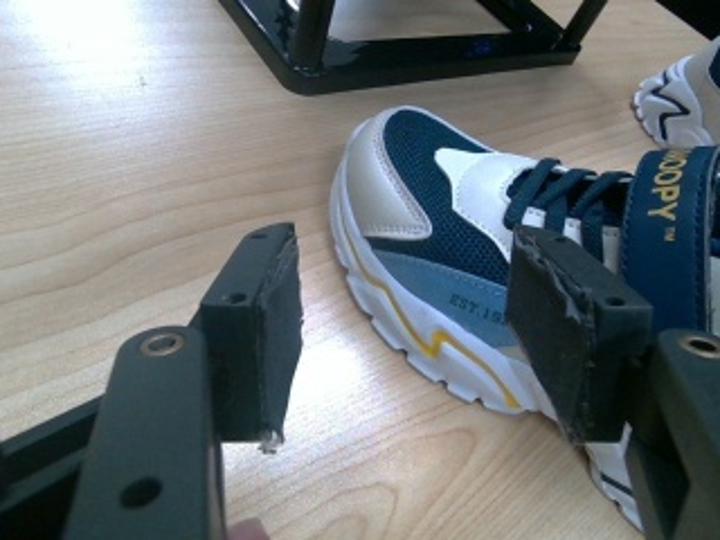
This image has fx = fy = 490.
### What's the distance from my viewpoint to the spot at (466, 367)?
6.8 inches

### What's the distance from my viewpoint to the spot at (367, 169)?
7.3 inches

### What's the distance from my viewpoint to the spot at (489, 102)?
12.4 inches

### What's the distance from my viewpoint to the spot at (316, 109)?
10.2 inches

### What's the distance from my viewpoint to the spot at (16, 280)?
6.3 inches

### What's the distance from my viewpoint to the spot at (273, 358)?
3.2 inches

